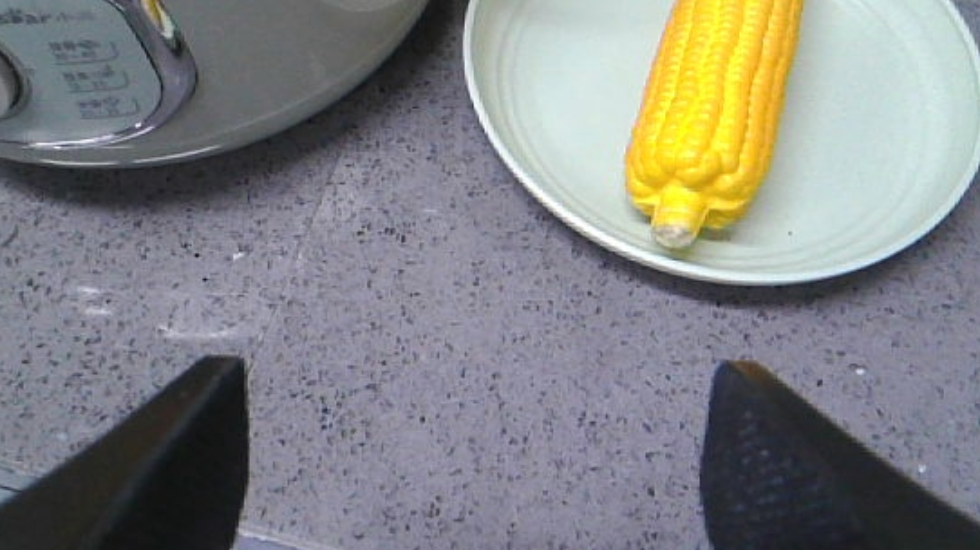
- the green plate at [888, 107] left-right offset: Right 16.0cm
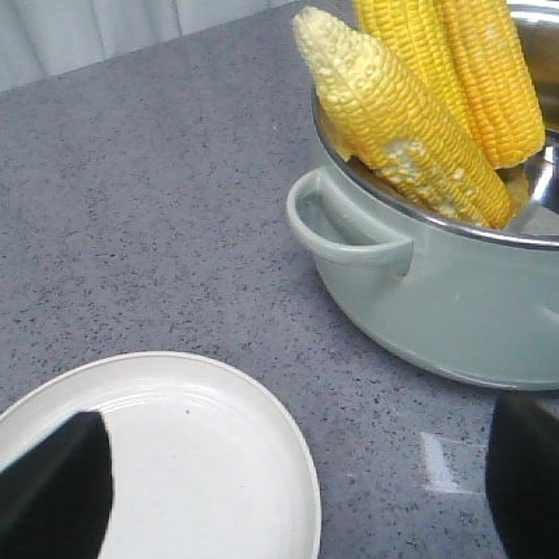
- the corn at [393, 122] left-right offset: Right 4.8cm
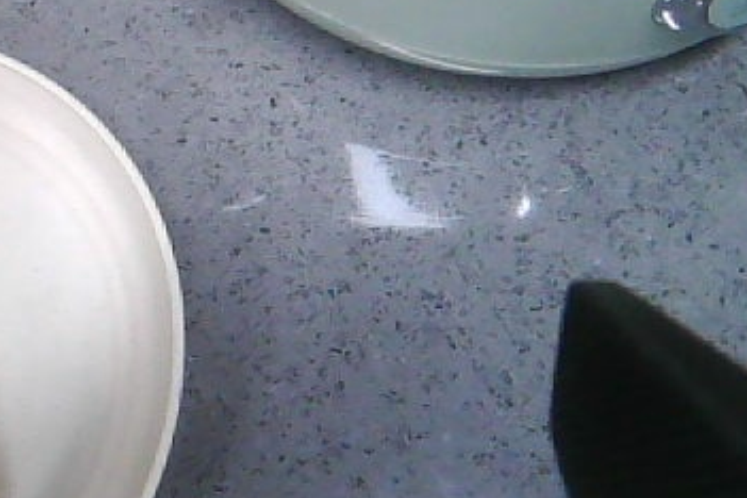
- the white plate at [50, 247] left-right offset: Left 5.4cm
